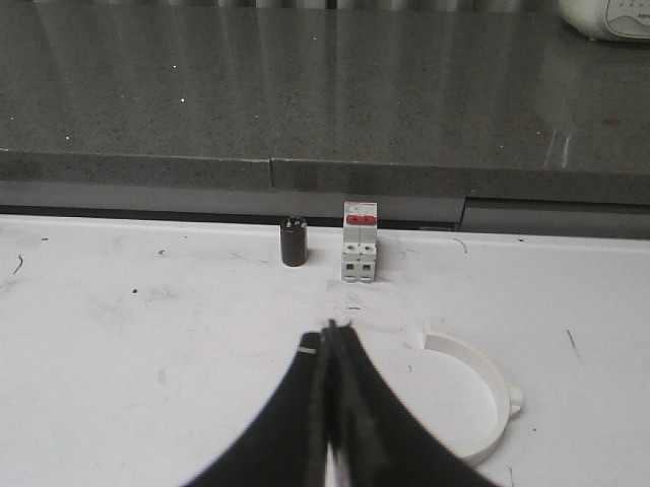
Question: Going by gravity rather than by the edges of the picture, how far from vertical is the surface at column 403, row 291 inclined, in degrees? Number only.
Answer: 90

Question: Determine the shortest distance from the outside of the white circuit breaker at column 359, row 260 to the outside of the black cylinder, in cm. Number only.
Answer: 4.2

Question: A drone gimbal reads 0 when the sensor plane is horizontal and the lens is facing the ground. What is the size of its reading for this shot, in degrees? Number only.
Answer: 50

